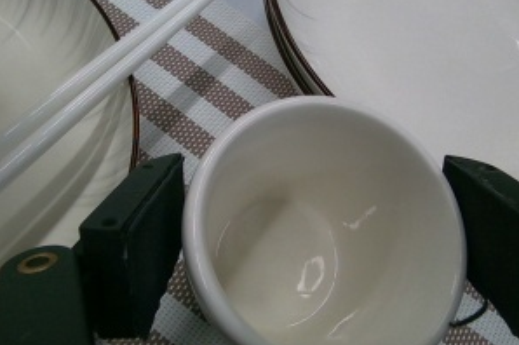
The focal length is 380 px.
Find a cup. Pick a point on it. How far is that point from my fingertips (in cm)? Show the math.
Where the fingertips would meet: at (310, 183), depth ≈ 11.4 cm
Cup: at (326, 232), depth ≈ 11.4 cm
Forward = object depth - fingertip depth = 11.4 - 11.4 = 0.0 cm
Right of the fingertips ≈ 0.5 cm
Down from the fingertips ≈ 1.5 cm
Distance = √(forward² + right² + down²) = √(0.0² + 0.5² + 1.5²) = 1.6 cm
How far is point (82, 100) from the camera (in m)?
0.113
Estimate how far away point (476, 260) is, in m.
0.083
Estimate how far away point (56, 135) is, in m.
0.109
